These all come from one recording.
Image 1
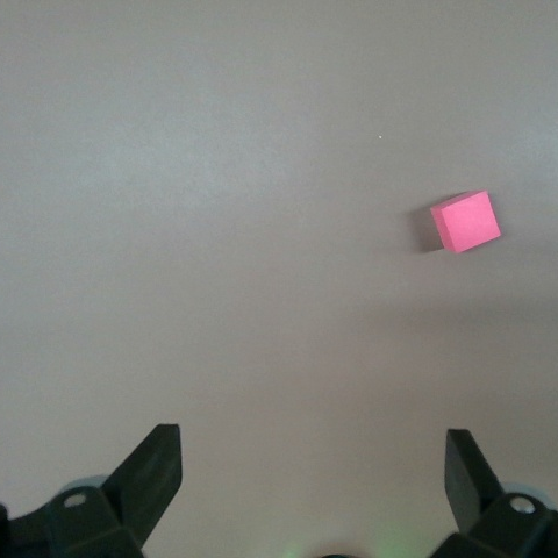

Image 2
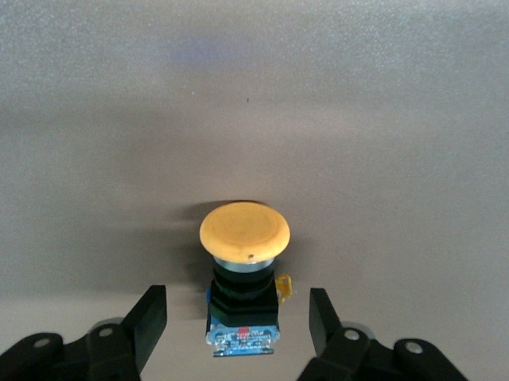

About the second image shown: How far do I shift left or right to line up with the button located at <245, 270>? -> right by 0.005m
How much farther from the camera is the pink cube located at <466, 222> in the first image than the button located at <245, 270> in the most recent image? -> 0.421m
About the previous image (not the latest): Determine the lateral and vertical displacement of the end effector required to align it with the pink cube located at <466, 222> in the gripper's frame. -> right by 0.162m, up by 0.103m
